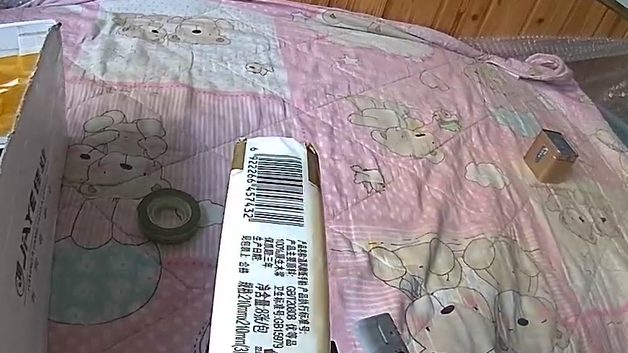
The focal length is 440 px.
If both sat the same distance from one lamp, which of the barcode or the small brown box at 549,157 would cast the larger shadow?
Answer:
the small brown box
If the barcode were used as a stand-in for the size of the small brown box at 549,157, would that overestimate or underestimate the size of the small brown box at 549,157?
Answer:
underestimate
